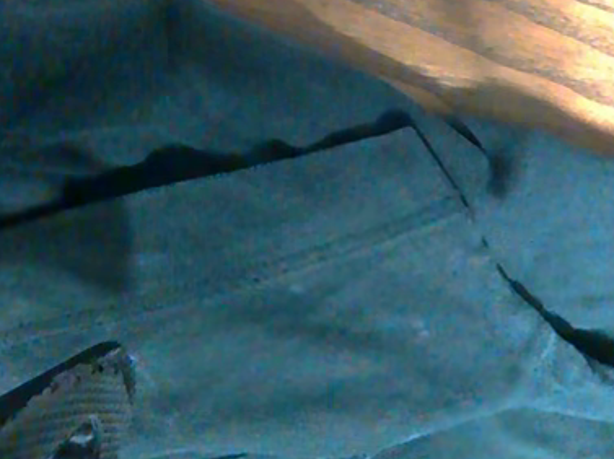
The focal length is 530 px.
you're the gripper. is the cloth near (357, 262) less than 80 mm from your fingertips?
Yes.
